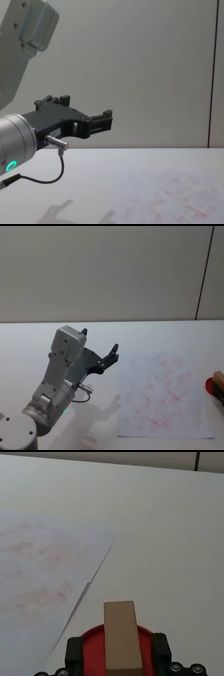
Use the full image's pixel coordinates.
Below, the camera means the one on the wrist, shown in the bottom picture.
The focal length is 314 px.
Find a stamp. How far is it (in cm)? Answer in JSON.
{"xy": [122, 649], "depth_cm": 16.0}
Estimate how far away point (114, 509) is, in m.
0.350
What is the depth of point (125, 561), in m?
0.286
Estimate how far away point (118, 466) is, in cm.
43.0
